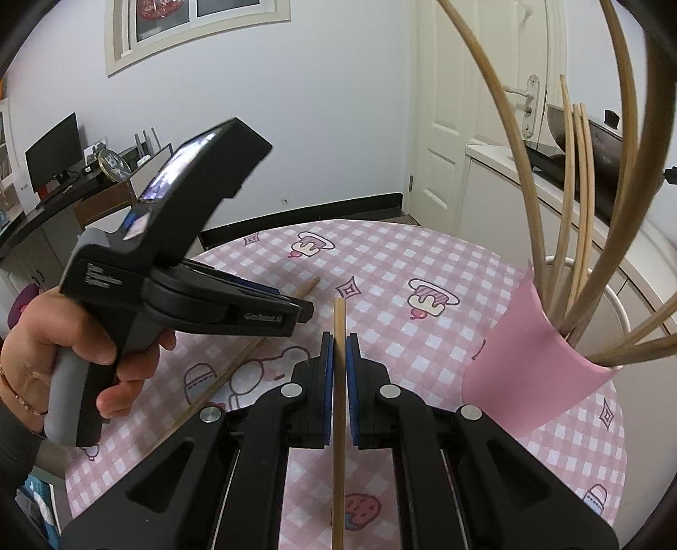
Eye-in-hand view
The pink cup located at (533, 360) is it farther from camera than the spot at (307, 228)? no
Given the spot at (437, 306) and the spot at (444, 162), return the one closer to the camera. the spot at (437, 306)
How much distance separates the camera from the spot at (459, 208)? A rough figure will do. 526 millimeters
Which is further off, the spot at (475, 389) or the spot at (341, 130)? the spot at (341, 130)
